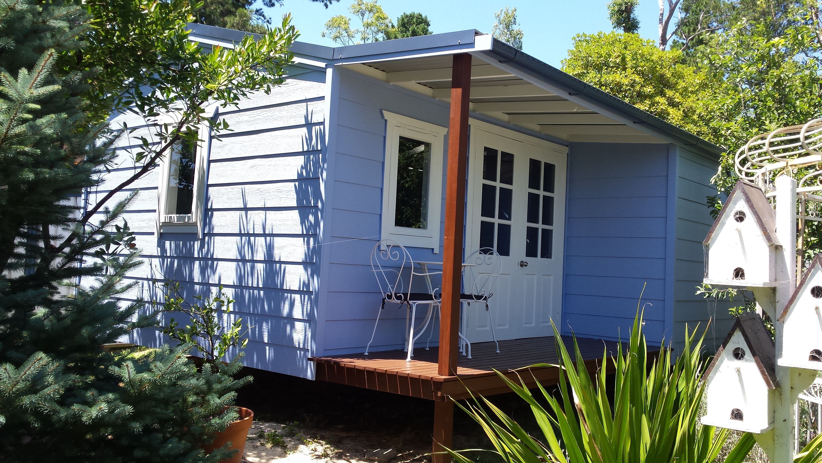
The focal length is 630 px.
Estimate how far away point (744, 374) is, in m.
1.641
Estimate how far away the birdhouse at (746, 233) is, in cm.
164.0
